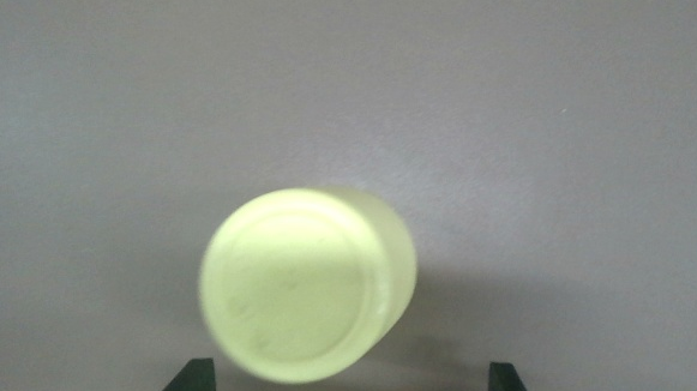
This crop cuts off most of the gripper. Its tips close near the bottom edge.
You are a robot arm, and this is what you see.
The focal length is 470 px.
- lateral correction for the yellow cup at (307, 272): left
